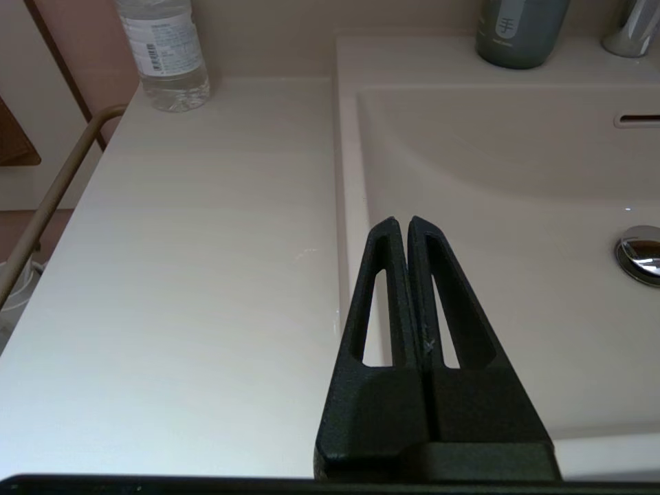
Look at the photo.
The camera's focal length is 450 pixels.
**Question:** What is the depth value of pixel (83, 241), in centimeters?
**Answer:** 37.2 cm

**Question:** Check whether the distance from the camera to pixel (527, 120) exceeds 90 cm.
**Answer:** no

**Question:** Now determine: pixel (35, 32) or pixel (479, 388), which is farther from the camera?
**Answer:** pixel (35, 32)

